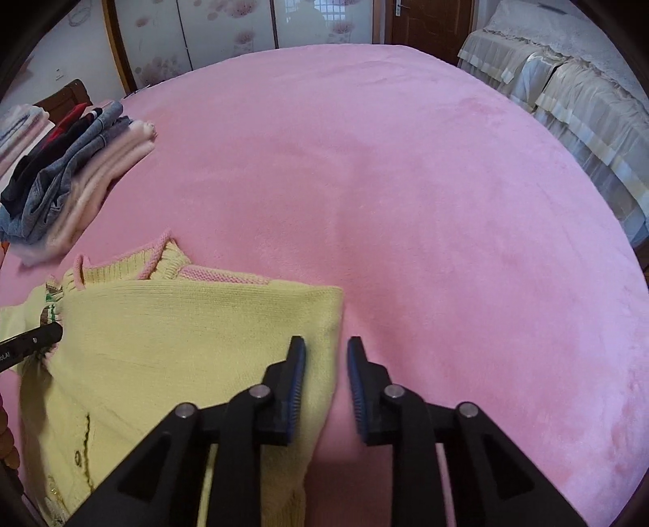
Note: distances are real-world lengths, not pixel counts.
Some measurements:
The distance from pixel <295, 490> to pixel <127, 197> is 31 cm.
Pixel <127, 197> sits 21 cm from the camera.
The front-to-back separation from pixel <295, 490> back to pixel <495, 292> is 5 cm.
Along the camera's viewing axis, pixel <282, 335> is 12 cm out.
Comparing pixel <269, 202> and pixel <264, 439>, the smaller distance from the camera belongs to pixel <264, 439>.
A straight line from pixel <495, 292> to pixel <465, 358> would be 5 cm long.
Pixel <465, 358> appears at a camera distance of 11 cm.
